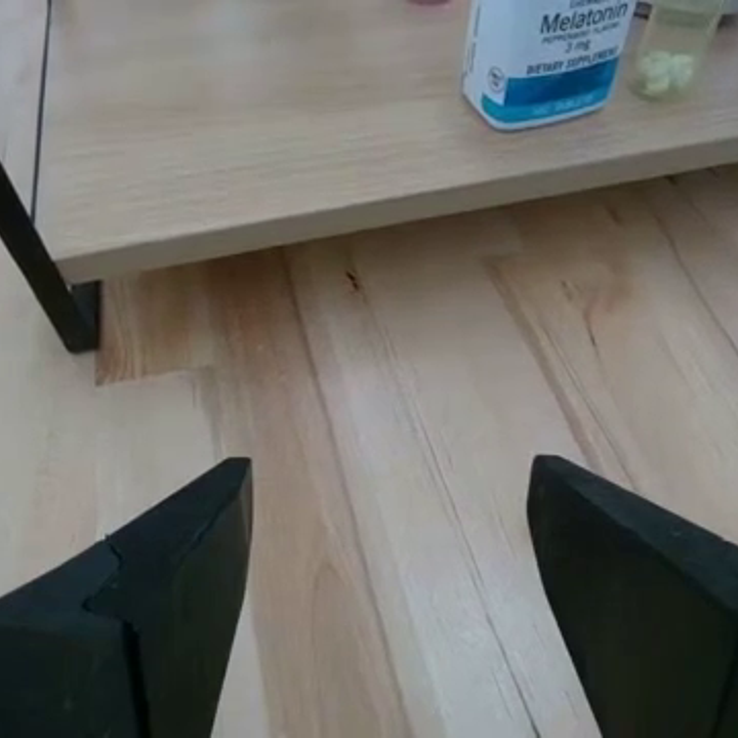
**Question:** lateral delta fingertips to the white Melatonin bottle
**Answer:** Right by 2.2in.

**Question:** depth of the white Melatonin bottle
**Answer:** About 8.7in.

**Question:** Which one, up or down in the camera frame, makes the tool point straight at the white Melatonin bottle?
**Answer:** Up.

